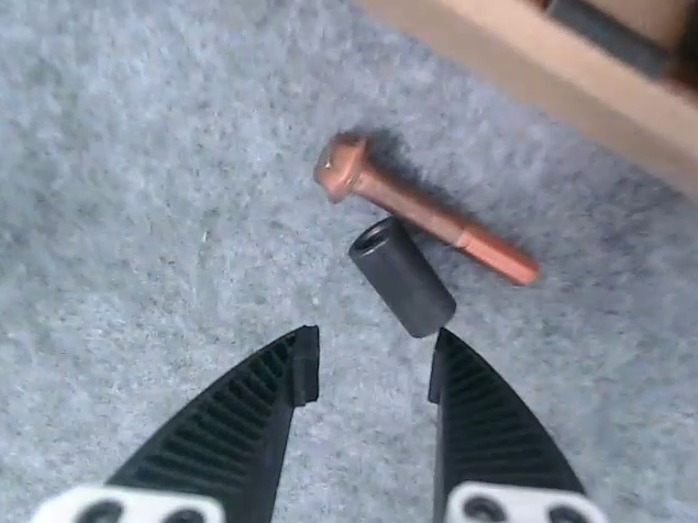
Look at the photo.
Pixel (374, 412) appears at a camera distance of 18.0 cm.
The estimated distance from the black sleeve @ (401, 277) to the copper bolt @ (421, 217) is 1.8 cm.
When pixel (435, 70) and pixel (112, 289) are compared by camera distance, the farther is pixel (112, 289).
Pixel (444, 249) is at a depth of 15.7 cm.
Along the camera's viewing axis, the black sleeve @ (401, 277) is 14.2 cm out.
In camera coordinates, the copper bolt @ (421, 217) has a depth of 14.2 cm.
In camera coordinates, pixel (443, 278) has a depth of 16.0 cm.
